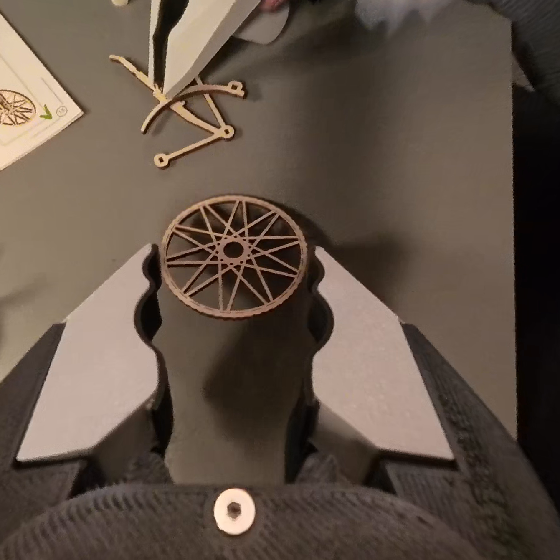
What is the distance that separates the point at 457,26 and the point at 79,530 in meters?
0.281

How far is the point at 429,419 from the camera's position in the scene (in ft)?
0.235

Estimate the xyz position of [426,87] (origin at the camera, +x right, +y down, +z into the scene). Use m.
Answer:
(0.079, -0.107, 0.200)

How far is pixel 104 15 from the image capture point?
191 millimetres

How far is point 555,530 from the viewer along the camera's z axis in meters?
0.058

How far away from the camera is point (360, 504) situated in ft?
0.173

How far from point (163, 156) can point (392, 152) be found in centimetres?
12.0

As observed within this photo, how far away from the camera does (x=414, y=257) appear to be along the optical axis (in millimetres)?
173

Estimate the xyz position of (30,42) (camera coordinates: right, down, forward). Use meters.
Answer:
(-0.148, -0.140, 0.181)

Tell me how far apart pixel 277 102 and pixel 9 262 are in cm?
16.2

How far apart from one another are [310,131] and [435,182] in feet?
0.229

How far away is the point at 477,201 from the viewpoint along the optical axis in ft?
0.606

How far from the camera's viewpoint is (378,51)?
0.203 metres

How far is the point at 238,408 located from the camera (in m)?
0.145

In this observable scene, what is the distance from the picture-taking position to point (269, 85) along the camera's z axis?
0.190 meters

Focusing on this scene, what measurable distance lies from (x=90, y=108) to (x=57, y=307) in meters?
0.112

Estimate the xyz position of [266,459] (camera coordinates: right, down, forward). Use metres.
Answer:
(-0.007, 0.076, 0.141)
